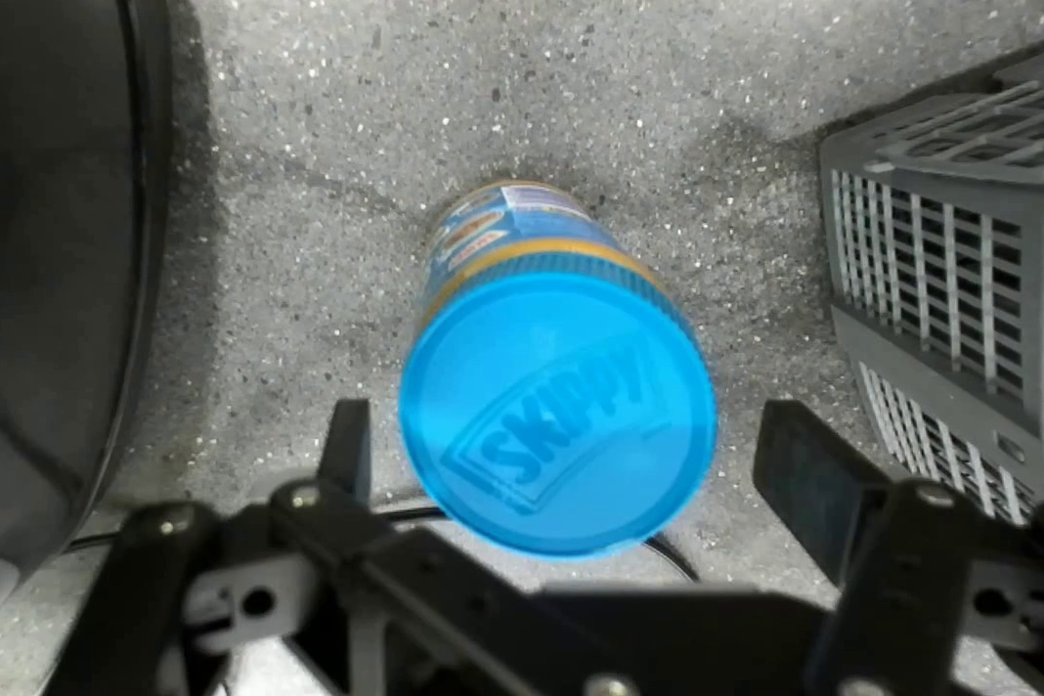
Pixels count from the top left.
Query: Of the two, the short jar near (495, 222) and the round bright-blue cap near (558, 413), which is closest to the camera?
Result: That's the round bright-blue cap.
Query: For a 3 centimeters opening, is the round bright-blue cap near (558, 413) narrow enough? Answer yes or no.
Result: no
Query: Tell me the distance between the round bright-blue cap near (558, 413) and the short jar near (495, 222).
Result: 0.070 meters
